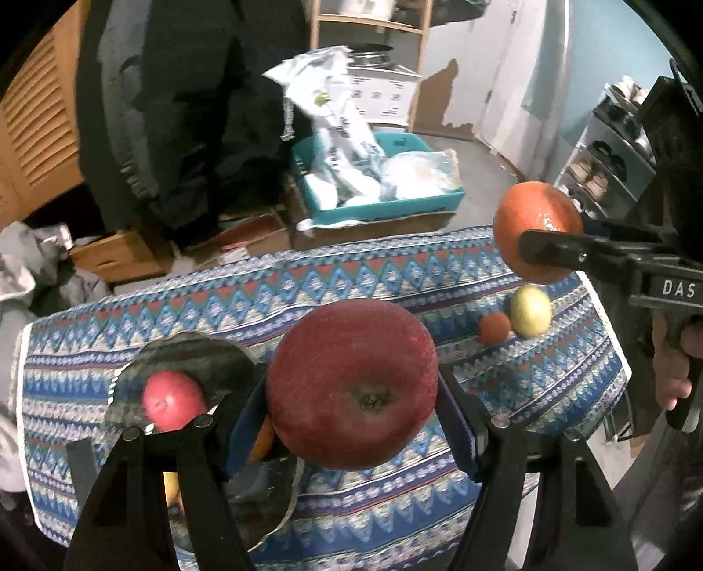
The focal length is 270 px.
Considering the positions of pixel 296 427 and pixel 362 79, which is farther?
pixel 362 79

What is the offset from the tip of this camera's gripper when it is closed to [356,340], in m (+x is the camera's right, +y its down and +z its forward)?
(0.002, -0.020, -0.044)

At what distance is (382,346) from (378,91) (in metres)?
0.710

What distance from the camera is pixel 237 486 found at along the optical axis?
0.217 metres

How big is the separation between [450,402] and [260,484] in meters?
0.246

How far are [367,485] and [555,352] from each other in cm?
35.7

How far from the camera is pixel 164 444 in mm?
60

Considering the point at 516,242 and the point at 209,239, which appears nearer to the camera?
the point at 516,242

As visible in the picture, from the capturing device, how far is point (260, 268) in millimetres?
343

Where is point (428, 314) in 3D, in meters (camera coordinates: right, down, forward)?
(0.106, 0.024, 0.353)

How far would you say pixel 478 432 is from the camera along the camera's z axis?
0.224ft

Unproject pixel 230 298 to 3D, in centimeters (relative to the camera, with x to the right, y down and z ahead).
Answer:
(-15.3, 0.3, 32.4)

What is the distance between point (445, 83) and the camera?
46.18 inches

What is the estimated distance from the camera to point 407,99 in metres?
0.575

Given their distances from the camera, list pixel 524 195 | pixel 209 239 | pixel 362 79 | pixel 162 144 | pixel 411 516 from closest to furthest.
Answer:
pixel 524 195 → pixel 411 516 → pixel 162 144 → pixel 362 79 → pixel 209 239

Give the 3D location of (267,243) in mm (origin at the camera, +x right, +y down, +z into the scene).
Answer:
(-212, -137, 662)

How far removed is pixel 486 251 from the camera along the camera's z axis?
16.39 inches

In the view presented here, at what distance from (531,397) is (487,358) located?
0.093m

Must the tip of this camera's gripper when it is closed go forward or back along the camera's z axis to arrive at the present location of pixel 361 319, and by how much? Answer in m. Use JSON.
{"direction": "back", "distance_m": 0.038}

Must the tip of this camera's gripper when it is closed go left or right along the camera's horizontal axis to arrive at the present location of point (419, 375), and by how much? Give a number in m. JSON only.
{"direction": "right", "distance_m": 0.024}

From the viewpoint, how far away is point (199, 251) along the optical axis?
2.268 feet

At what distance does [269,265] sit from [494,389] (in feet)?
1.132

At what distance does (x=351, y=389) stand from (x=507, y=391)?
32.7cm

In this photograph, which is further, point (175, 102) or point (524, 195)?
point (175, 102)

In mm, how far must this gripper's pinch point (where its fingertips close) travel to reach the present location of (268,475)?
200

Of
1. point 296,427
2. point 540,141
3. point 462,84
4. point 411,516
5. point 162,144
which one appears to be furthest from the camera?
point 462,84

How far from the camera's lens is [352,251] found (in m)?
0.367
